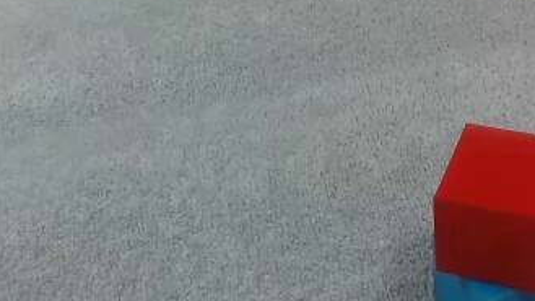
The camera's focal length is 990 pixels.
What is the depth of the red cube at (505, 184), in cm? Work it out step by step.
Actual size ≈ 4.8 cm
Opposite edges: (483, 280), (518, 132)
Size in pixels = √((518 − 483)² + (280 − 132)²) = 152 px
Depth = focal length × actual size ÷ size in pixels = 990 × 4.8 ÷ 152 = 31.3 cm
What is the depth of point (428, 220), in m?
0.38
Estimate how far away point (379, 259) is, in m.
0.37
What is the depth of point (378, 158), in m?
0.41
